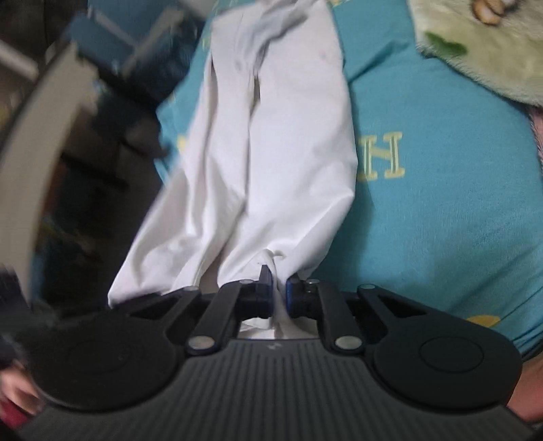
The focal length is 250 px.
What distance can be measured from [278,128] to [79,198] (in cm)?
150.7

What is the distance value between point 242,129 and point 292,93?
0.072 m

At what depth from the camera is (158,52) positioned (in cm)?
80.4

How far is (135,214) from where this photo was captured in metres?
1.243

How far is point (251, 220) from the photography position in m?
0.219

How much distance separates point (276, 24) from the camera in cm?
31.2

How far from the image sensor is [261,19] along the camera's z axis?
0.318m

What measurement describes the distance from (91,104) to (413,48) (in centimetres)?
171.1

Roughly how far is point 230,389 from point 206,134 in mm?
311

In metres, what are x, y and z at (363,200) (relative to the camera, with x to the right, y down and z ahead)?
(0.073, -0.008, 0.204)

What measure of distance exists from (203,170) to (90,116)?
1.279m

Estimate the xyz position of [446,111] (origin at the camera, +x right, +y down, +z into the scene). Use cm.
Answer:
(15.9, -9.3, 18.4)

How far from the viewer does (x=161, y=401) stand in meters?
0.036

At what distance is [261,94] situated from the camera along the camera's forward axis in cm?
29.7

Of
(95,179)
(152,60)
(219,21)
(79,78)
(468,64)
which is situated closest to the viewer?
(468,64)

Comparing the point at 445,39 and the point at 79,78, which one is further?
the point at 79,78

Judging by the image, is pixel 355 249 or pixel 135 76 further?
pixel 135 76

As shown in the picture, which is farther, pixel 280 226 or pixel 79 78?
pixel 79 78

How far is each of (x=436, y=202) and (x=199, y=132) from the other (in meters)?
0.289

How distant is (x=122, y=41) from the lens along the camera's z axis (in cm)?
99.9

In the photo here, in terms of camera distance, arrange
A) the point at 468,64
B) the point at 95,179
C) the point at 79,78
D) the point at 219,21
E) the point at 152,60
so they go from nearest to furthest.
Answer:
the point at 468,64
the point at 219,21
the point at 79,78
the point at 152,60
the point at 95,179

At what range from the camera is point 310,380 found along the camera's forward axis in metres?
0.045

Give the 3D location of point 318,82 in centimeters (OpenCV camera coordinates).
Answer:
(4.7, -14.2, 25.3)
